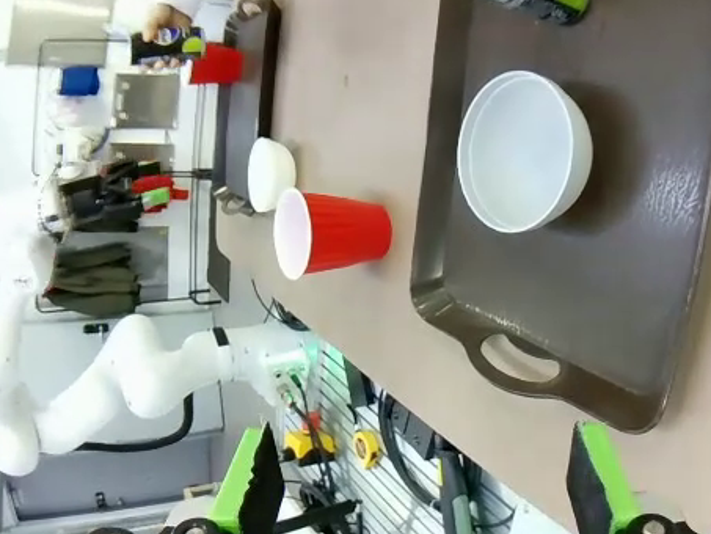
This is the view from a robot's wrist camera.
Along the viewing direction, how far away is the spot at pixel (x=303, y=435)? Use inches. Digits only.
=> 44.3
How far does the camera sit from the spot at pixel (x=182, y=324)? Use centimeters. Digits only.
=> 471.1
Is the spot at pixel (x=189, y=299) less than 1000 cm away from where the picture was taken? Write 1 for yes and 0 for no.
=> 1
